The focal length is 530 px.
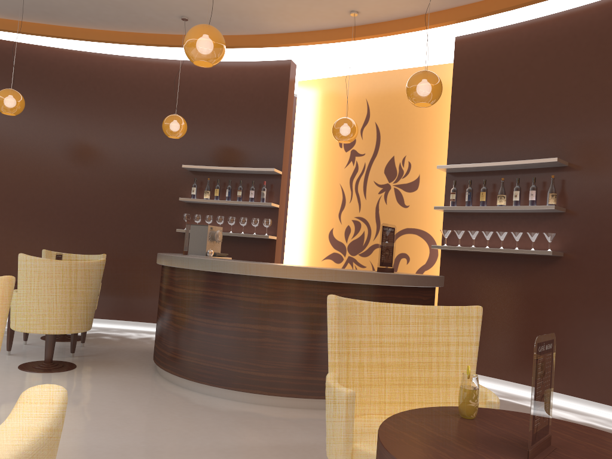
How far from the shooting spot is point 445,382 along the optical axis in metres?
2.48

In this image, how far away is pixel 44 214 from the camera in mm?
7263

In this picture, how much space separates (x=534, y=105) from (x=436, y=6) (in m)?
1.52

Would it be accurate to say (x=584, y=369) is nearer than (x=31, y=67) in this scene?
Yes

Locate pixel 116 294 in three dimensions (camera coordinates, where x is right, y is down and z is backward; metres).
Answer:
(-2.61, 0.90, -7.32)

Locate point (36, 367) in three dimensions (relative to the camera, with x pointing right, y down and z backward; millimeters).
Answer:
(-2379, 1217, -4682)

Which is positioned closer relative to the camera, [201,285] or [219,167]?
[201,285]

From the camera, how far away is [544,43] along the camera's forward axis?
5.35 m

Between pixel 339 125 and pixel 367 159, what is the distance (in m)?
1.51

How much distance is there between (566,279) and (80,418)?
4.28m

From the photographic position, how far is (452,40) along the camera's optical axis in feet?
20.7

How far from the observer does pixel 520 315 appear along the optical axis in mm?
5265

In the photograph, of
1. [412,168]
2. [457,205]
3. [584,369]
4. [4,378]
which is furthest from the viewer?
[412,168]

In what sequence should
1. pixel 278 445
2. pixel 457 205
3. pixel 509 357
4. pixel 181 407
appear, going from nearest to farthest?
pixel 278 445
pixel 181 407
pixel 509 357
pixel 457 205

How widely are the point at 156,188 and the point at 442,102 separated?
4.02m

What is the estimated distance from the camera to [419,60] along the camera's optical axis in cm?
701

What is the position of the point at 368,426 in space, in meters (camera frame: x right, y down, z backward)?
(0.27, 0.86, -2.31)

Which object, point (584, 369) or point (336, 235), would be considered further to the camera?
point (336, 235)

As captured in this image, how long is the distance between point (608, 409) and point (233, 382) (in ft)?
10.9

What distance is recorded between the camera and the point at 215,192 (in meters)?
7.14

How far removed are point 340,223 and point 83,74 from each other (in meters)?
4.15

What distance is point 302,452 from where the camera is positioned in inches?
126

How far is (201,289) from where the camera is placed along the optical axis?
4.38 m
